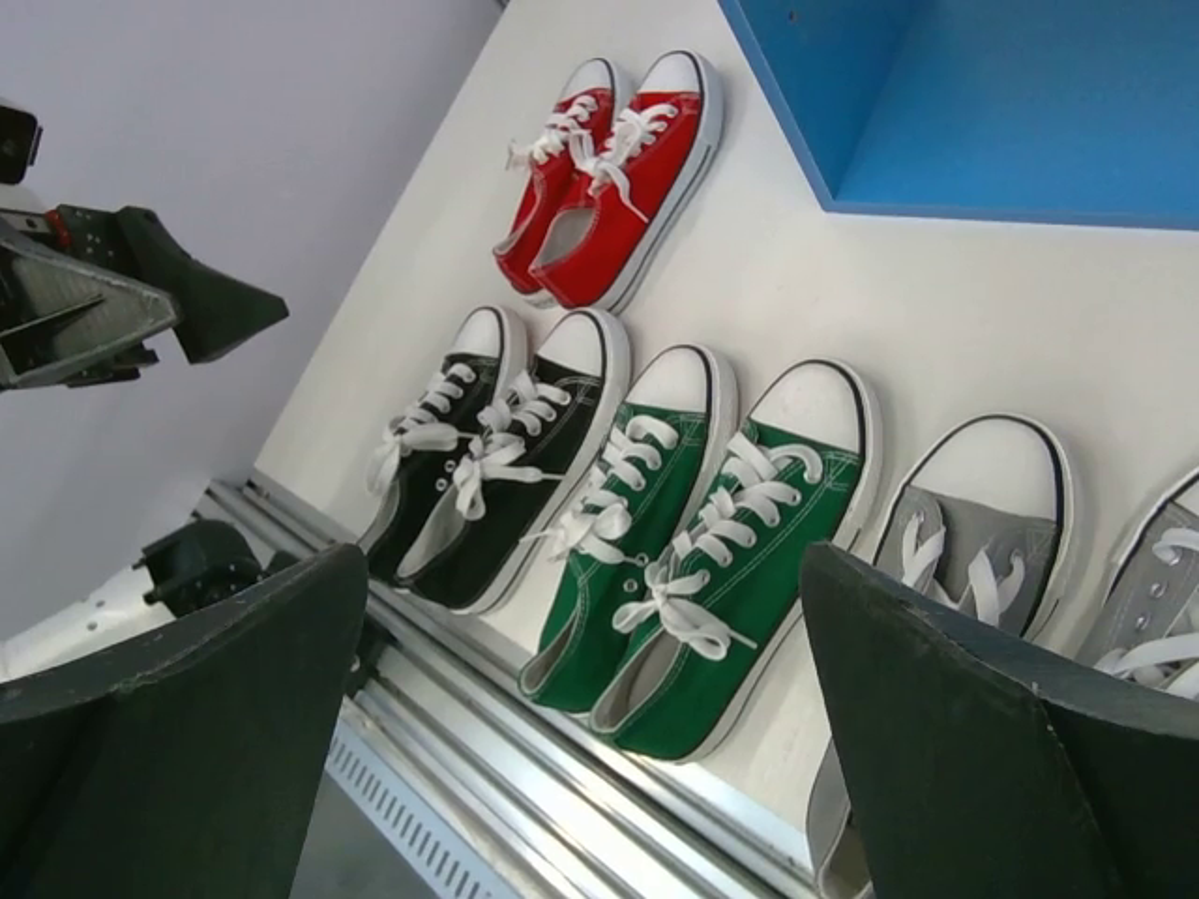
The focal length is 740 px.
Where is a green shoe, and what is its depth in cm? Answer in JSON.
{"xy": [797, 482], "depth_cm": 41.6}
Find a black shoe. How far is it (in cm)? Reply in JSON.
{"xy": [544, 439], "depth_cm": 54.2}
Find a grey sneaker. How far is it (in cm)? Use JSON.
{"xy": [980, 519], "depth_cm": 35.5}
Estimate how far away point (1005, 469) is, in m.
0.360
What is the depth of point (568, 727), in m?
0.491
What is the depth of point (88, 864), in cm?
6.8
